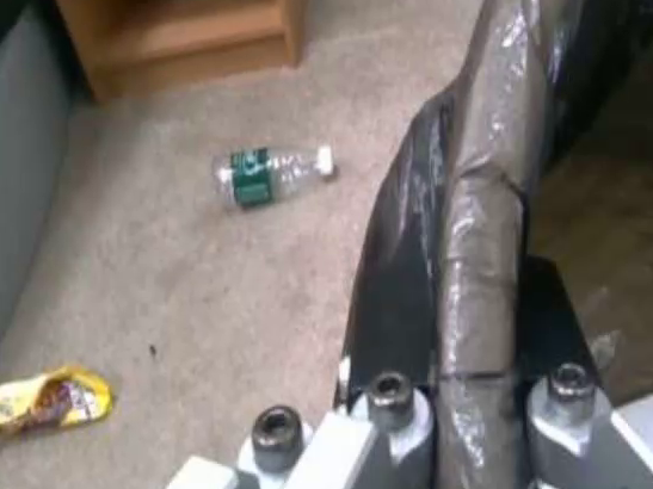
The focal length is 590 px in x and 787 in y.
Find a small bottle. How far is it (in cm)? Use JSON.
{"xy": [257, 175], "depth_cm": 85.1}
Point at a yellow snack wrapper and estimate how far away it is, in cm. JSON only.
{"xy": [66, 396], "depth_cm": 68.9}
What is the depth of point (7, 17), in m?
0.894
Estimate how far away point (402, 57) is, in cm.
107.2
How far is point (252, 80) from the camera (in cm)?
109.0
